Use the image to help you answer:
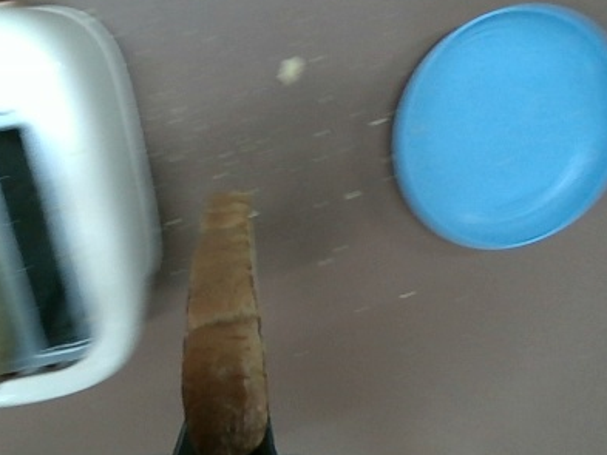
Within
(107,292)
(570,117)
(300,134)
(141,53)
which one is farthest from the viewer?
(570,117)

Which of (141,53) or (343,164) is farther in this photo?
(343,164)

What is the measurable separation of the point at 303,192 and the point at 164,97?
136 mm

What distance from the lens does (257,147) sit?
0.48 meters

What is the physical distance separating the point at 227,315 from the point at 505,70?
42.4cm

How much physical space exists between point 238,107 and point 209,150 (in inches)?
1.64

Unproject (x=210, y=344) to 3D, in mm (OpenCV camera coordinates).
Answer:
(-21, 27, 136)

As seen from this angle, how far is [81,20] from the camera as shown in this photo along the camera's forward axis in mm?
417

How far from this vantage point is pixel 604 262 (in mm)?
578

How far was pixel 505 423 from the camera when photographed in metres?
0.62

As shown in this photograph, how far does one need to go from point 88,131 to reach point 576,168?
41.5 centimetres

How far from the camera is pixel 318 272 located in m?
0.53

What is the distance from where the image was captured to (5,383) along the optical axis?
33.2 centimetres

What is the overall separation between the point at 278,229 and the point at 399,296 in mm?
130

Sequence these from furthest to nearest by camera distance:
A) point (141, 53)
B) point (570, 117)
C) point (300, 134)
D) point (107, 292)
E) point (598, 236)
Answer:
point (598, 236) → point (570, 117) → point (300, 134) → point (141, 53) → point (107, 292)

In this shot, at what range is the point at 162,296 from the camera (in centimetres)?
50.6

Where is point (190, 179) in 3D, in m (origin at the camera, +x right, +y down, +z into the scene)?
(-0.091, -0.039, 0.478)

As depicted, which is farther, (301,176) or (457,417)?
(457,417)

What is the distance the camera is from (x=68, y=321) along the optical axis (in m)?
0.35

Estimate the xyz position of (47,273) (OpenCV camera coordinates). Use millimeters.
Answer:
(-147, 27, 336)

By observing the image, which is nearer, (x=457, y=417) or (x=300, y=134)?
(x=300, y=134)

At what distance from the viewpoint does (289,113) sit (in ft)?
1.56

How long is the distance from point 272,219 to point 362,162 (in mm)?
89
